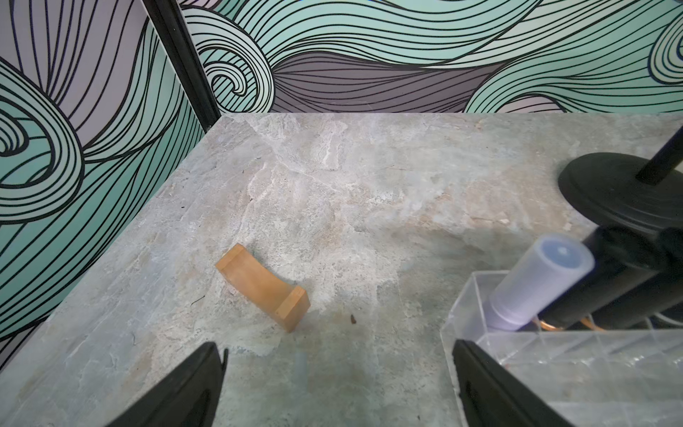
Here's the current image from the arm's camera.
What size is the wooden block near (281, 298) along its longest edge? Use m. Answer: 0.078 meters
